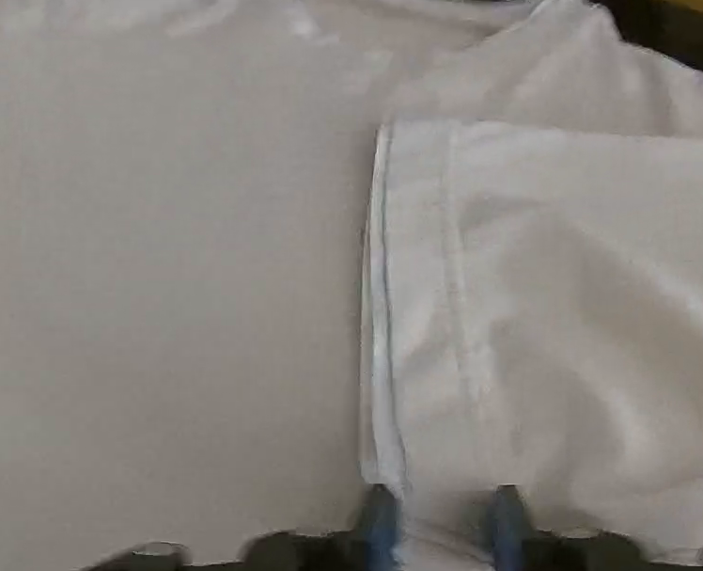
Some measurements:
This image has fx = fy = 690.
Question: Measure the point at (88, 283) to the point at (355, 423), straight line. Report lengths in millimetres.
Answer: 110

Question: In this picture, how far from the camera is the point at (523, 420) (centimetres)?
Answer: 18.9

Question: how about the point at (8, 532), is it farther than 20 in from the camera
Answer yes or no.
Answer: No

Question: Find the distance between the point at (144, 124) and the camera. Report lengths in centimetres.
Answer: 29.9

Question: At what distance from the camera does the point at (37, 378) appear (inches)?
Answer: 8.2

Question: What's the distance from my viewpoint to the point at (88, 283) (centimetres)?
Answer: 23.5

